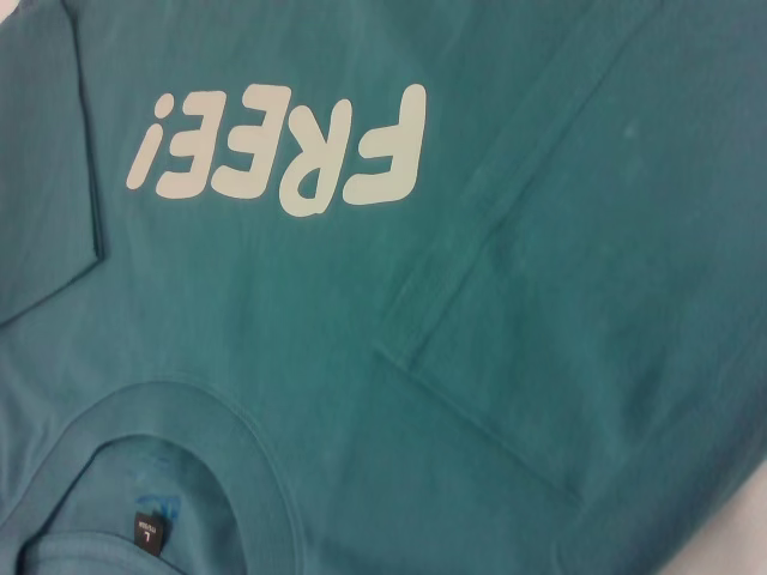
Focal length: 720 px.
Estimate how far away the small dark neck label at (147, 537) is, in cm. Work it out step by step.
Physical size ≈ 1.4 cm
Edges: (146, 550), (149, 516)
Size in pixels = √((149 - 146)² + (550 - 516)²) = 34 px
Depth = focal length × physical size / size in pixels = 720 × 1.4 / 34 = 29.6 cm
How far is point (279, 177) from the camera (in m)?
0.320
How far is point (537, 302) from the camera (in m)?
0.240
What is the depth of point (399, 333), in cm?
26.5
